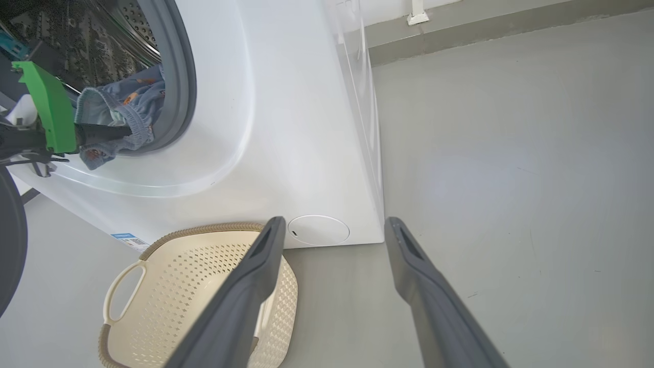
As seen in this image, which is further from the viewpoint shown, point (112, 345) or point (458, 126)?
point (458, 126)

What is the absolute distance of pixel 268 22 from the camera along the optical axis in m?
0.193

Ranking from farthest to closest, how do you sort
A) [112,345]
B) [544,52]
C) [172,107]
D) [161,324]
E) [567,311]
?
[544,52], [161,324], [112,345], [567,311], [172,107]

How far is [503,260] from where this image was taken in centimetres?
37.9

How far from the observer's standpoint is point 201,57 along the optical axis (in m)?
0.237

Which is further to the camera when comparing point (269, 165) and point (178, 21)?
point (269, 165)

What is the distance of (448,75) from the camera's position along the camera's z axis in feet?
2.402

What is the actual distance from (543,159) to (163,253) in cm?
74.1

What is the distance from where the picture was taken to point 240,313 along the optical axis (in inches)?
2.43

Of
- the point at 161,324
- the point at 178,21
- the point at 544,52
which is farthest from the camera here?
the point at 544,52

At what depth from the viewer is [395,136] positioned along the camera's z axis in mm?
638

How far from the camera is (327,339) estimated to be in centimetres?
38.6

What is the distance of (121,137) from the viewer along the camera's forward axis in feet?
0.956

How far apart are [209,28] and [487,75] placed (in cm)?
73.6

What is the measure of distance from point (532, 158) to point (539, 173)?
40 mm

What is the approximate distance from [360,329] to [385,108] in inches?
22.58

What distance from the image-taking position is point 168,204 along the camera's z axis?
1.329 feet

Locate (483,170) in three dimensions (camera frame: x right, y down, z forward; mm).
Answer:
(307, -27, 496)

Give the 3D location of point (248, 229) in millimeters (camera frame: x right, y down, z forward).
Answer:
(-133, 75, 411)

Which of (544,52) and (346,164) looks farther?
(544,52)

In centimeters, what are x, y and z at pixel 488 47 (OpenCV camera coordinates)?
(50.2, -43.1, 77.0)

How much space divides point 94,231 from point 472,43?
136.0 centimetres

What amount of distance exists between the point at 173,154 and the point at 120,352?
31.5cm
